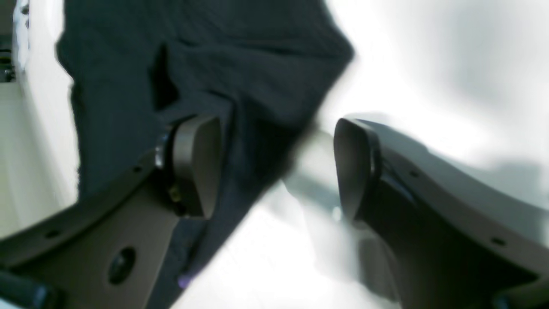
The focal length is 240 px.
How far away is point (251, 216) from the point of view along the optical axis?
0.556ft

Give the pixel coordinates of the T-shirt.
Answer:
[239, 64]

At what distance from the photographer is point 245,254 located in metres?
0.19

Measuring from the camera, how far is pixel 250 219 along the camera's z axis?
172 mm
